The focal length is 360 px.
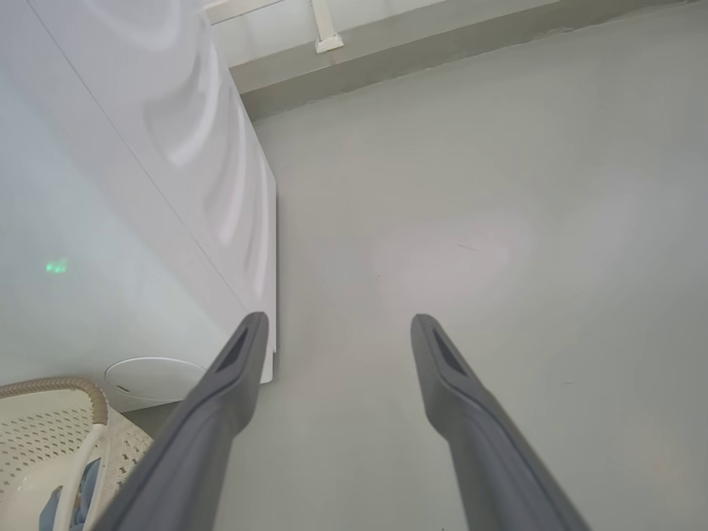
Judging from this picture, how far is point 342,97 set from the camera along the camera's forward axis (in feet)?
3.121

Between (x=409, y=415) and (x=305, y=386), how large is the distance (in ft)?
0.424

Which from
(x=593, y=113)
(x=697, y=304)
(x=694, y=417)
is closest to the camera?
(x=694, y=417)

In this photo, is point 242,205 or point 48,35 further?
point 242,205

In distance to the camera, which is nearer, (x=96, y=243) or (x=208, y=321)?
(x=96, y=243)

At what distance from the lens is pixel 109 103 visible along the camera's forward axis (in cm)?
23.2

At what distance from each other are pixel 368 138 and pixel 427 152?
0.145 metres

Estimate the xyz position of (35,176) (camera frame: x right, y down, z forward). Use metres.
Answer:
(-0.186, -0.052, 0.197)

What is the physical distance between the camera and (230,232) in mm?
402

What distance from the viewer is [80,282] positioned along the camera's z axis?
25.7 cm

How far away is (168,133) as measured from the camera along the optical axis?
1.015ft

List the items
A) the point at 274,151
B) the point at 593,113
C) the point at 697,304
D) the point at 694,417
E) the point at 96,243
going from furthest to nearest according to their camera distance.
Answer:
the point at 274,151 > the point at 593,113 > the point at 697,304 > the point at 694,417 > the point at 96,243

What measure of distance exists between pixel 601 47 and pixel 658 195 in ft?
1.693

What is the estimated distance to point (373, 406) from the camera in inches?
15.83

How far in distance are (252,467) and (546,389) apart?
1.079 feet

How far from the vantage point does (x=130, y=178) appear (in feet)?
0.776

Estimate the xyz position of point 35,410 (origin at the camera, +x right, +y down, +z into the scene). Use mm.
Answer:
(-348, 157, 350)

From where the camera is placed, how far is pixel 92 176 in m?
0.205

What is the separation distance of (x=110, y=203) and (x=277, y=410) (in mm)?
299

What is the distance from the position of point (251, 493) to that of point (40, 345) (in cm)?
25.3

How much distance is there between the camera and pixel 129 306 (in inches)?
11.19

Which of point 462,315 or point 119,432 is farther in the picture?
point 462,315

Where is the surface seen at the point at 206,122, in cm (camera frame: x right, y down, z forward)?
(-16.9, -16.3, 41.2)
